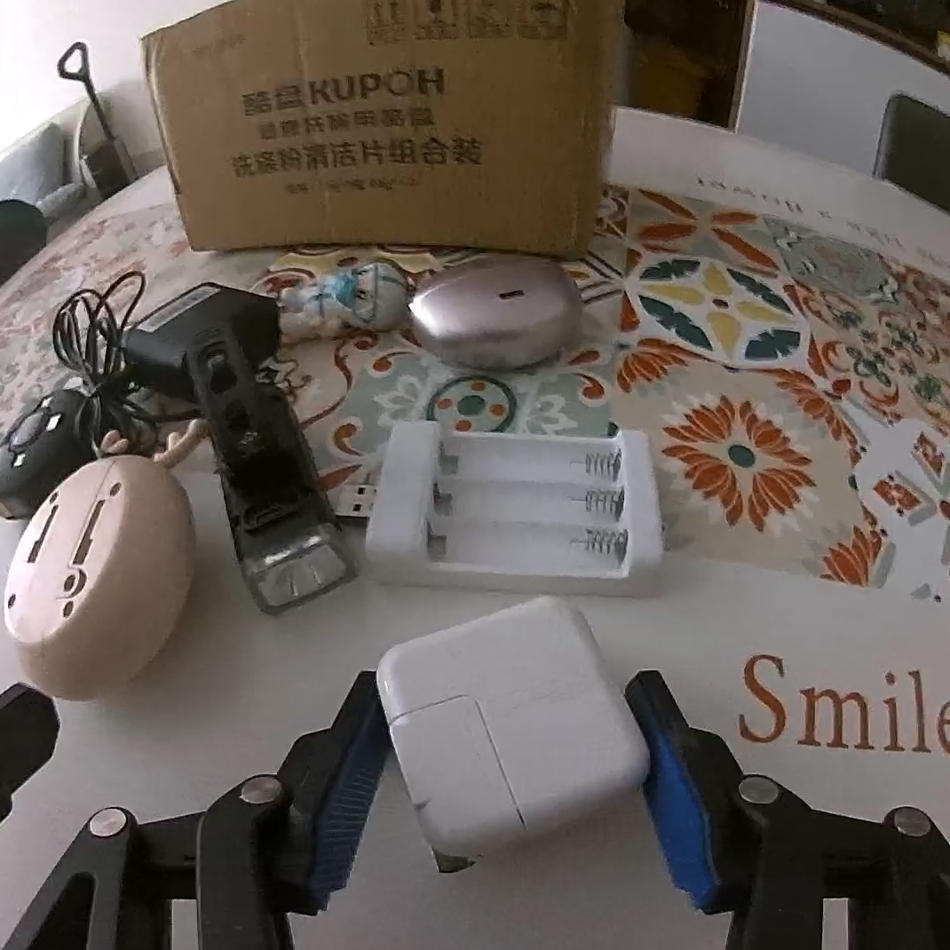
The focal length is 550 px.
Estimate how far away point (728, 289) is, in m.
0.229
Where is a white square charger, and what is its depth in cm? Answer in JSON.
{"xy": [513, 717], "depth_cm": 9.5}
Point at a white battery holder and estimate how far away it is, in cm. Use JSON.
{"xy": [513, 508], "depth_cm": 14.7}
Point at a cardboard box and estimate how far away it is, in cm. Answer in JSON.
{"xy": [384, 113], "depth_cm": 18.0}
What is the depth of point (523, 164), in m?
0.190
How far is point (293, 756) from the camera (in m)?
0.086
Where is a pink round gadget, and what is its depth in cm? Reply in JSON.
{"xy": [96, 573], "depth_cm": 10.1}
